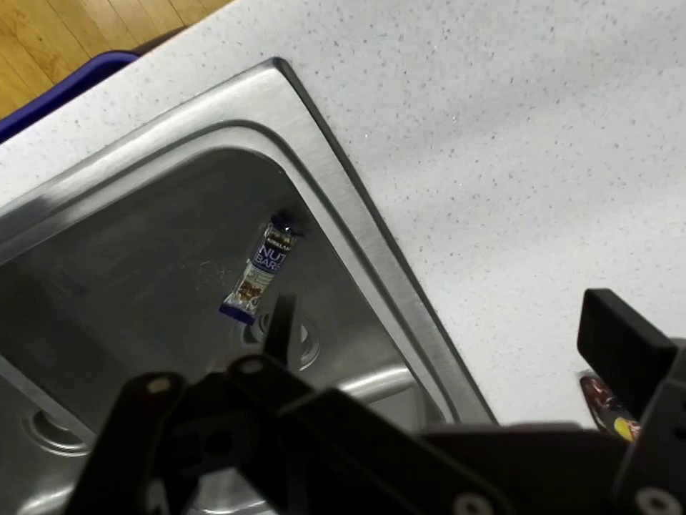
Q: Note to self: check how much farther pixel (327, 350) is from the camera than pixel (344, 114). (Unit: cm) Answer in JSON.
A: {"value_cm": 30.3}
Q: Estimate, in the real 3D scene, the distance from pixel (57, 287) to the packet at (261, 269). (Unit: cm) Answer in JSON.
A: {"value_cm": 24.2}
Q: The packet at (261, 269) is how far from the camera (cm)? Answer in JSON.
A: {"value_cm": 59.6}
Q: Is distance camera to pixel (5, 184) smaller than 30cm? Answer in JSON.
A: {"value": false}
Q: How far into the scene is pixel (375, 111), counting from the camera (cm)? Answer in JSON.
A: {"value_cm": 38.4}
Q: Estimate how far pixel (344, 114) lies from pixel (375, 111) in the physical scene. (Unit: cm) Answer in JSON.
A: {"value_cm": 2.3}
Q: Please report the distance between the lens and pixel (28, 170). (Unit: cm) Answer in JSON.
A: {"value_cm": 41.0}
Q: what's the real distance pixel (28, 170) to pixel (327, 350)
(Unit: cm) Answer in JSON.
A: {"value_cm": 40.7}
